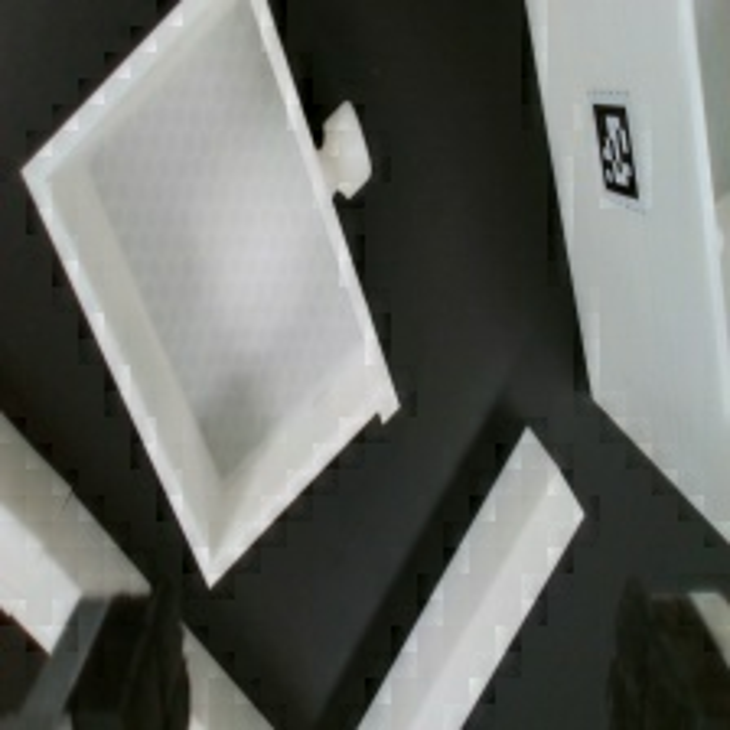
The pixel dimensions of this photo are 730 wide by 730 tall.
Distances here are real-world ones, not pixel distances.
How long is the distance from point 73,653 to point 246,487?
149mm

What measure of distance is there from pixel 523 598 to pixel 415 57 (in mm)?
147

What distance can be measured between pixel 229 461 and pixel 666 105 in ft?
0.615

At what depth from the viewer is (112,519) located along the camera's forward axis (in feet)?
0.762

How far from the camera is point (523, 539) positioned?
0.775 feet

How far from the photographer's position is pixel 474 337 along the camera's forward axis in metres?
0.249

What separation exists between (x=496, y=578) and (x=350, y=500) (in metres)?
0.072

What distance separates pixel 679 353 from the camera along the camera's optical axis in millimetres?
187

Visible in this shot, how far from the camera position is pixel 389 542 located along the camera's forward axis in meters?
0.259

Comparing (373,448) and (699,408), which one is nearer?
(699,408)

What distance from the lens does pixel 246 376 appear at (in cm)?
23.1

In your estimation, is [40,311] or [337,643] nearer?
[40,311]

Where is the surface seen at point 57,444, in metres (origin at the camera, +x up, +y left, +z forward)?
(-0.021, 0.135, 0.223)

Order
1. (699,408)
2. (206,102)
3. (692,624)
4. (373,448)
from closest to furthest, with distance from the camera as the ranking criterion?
(692,624)
(699,408)
(206,102)
(373,448)

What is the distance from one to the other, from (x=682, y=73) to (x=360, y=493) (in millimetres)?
163

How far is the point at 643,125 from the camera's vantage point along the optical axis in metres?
0.174

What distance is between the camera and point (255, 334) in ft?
0.751

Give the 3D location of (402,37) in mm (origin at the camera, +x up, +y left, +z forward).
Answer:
(77, -14, 220)

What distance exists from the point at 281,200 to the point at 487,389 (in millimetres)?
112

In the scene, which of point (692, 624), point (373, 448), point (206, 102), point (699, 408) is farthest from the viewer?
point (373, 448)

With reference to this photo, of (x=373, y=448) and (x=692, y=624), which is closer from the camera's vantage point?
(x=692, y=624)

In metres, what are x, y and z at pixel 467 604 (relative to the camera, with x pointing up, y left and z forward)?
(-0.066, -0.046, 0.246)

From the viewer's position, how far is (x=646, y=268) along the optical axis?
7.59 inches
